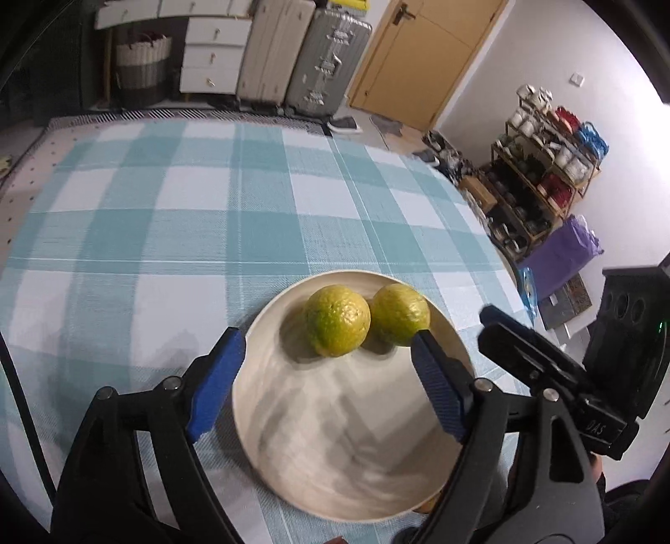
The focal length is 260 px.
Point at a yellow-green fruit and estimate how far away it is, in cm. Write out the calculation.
Location: (336, 312)
Opposite edges: (332, 285), (344, 354)
Size in pixels = √((344 − 332)² + (354 − 285)²) = 70 px
True size ≈ 4.6 cm
Distance from the camera = focal length × true size / size in pixels = 260 × 4.6 / 70 = 17.1 cm
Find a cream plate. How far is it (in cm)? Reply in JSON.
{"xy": [345, 437], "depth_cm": 15.1}
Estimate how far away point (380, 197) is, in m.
0.339
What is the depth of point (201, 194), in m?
0.238
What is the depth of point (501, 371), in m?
0.235
